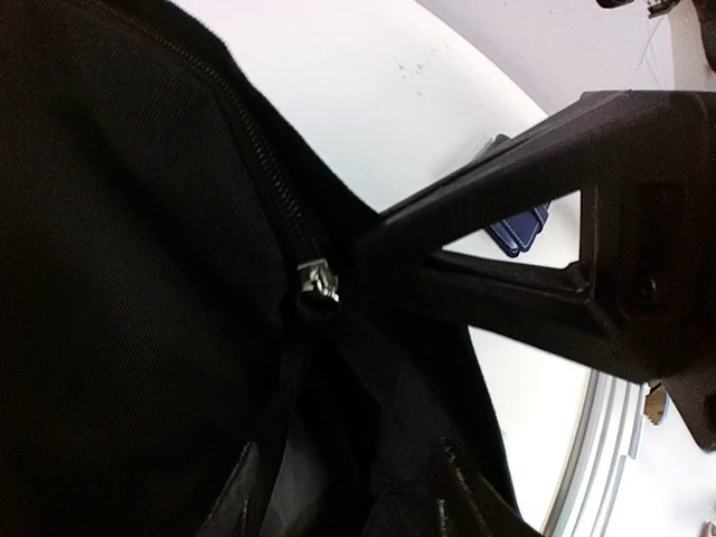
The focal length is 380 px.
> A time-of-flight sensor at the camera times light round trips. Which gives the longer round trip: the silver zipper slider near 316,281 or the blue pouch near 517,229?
the blue pouch
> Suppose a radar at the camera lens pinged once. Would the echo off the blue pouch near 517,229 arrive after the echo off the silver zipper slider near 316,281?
yes
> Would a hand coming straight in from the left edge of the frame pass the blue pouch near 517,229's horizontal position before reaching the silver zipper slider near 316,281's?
no
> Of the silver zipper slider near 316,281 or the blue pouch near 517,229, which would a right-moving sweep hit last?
the blue pouch
